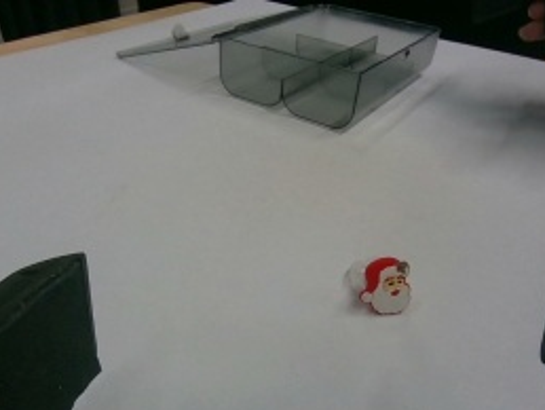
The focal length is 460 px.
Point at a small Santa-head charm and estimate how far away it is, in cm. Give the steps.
Position in the image: (379, 277)
Edge pixels: (351, 286), (408, 286)
Apparent size = 408 − 351 = 57 px
Real size ≈ 2.5 cm
Depth = focal length × real size ÷ apparent size = 460 × 2.5 ÷ 57 = 20.2 cm
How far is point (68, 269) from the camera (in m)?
0.08
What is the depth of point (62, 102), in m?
0.35
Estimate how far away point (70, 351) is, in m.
0.08
